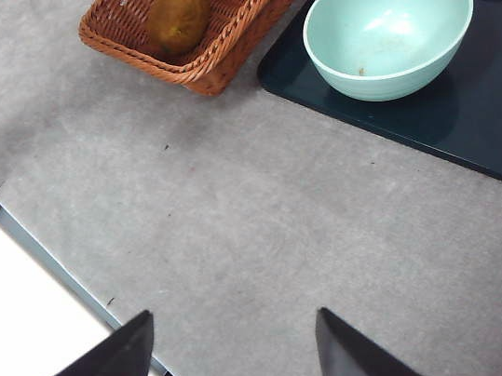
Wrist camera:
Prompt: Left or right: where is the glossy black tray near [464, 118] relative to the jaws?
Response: In the photo, the glossy black tray near [464, 118] is found to the right of the gripper.

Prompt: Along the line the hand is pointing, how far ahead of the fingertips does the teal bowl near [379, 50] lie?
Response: Measured along the approach axis, the fingertips are short of the teal bowl near [379, 50] by 29.4 centimeters.

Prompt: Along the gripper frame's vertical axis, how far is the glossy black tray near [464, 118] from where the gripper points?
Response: The up/down offset of the glossy black tray near [464, 118] from the tool axis, in the tool frame, is 3.0 centimeters up.

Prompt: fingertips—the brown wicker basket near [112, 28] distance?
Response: The brown wicker basket near [112, 28] is located 44.4 centimeters from the end effector's fingertips.

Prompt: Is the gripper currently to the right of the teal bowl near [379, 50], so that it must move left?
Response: No.

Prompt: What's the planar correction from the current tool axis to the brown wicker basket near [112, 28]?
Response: To line the gripper up with the brown wicker basket near [112, 28] in its own frame, it should move 13.4 centimeters left and 10.3 centimeters up.

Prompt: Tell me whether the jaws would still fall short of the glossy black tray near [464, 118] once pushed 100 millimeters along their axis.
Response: Yes.

